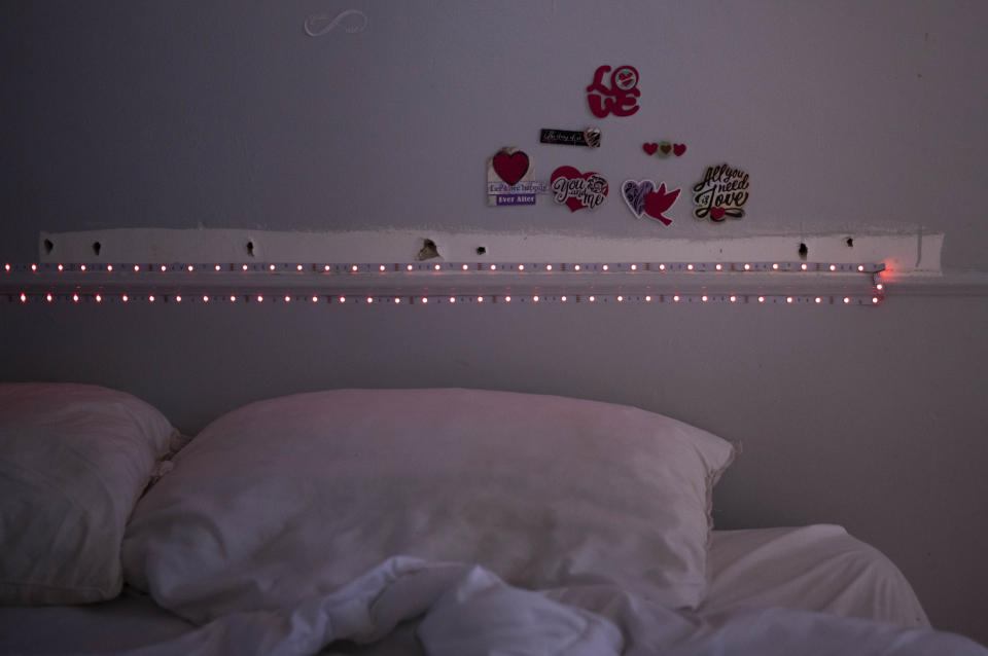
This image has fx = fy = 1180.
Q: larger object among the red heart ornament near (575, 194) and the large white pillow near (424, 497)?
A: the large white pillow
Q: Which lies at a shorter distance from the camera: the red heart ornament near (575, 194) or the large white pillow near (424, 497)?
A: the large white pillow
